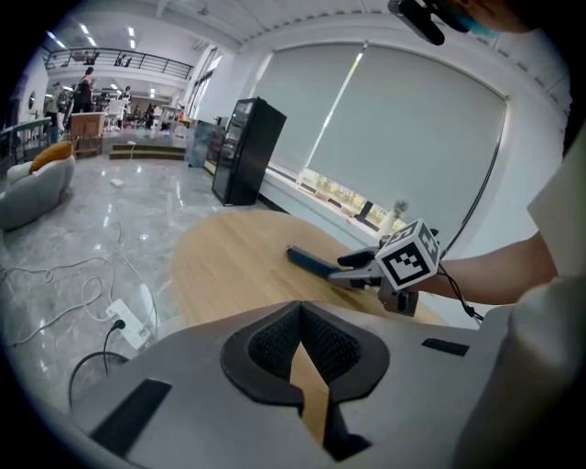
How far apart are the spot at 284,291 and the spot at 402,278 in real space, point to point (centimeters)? Straight line: 18.8cm.
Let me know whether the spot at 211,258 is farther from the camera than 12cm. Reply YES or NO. YES
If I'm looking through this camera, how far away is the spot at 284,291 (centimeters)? The camera is 22.5cm from the spot at 284,291.
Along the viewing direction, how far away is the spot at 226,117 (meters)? 1.903m or so.
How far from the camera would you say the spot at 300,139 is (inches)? Somewhere near 59.7in.
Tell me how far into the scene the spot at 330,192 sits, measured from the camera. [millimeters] About 1495mm from the camera.
